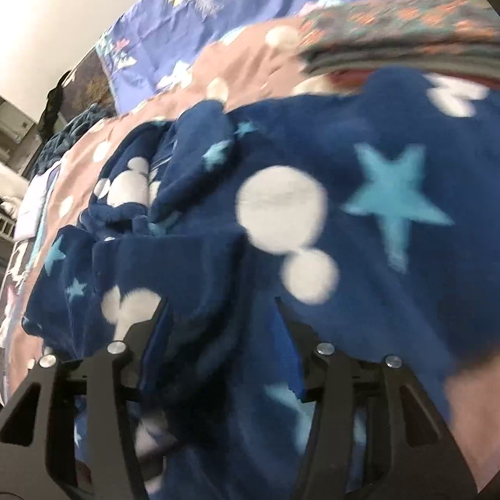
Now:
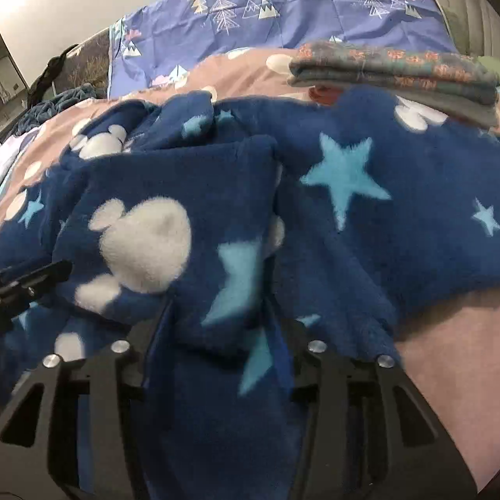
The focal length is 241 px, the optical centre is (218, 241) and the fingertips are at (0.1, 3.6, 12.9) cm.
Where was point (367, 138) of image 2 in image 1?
[411, 146]
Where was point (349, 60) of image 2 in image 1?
[362, 35]
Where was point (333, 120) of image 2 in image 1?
[366, 119]
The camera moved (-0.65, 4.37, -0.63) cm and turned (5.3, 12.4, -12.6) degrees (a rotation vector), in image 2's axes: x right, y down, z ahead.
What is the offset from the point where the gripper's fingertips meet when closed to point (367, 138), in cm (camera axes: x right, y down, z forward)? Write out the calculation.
Match in image 1: (411, 146)
Lens distortion: too large to triangulate
Depth by eye ≈ 11.9 cm
Right of the camera ≈ 9.4 cm
Down from the camera ≈ -6.5 cm
From the fingertips = (right, down, depth) − fingertips = (9.4, -6.5, 11.9) − (0.1, 3.6, 12.9) = (9.3, -10.1, -1.0) cm
Would the fingertips close on that exact spot? no
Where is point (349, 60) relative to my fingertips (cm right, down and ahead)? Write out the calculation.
Match in image 1: (362, 35)
Lens distortion: too large to triangulate
Depth by eye ≈ 14.6 cm
Right of the camera ≈ 11.9 cm
Down from the camera ≈ -16.5 cm
From the fingertips = (right, down, depth) − fingertips = (11.9, -16.5, 14.6) − (0.1, 3.6, 12.9) = (11.8, -20.1, 1.7) cm
Would the fingertips close on that exact spot? no
